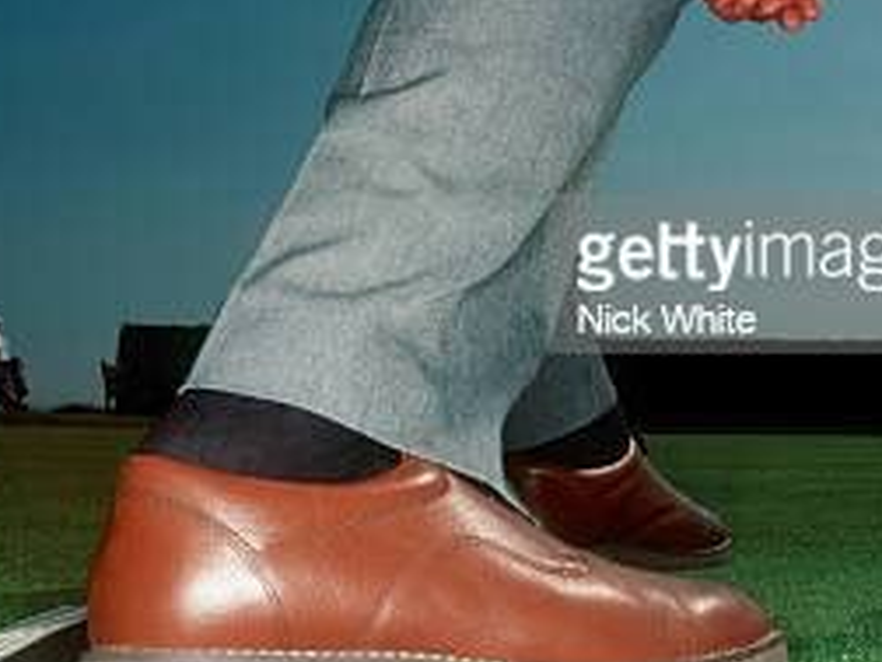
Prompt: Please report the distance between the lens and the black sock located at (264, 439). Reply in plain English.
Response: That's 1.45 m.

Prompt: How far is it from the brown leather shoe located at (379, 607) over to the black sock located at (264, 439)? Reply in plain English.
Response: Just about 0.09 m.

